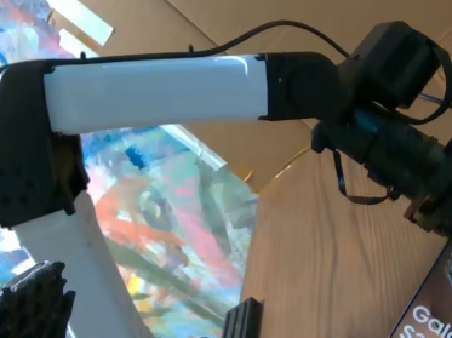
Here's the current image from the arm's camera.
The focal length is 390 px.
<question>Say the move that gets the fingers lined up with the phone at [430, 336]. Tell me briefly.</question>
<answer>I'd say 14.3cm right and 19.1cm down.</answer>
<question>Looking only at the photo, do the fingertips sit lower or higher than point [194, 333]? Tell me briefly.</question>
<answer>The fingertips are higher in the photo.</answer>
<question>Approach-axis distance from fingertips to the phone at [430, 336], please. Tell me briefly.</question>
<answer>14.0cm ahead.</answer>
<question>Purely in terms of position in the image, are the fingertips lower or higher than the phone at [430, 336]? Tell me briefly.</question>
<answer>The fingertips are higher in the image.</answer>
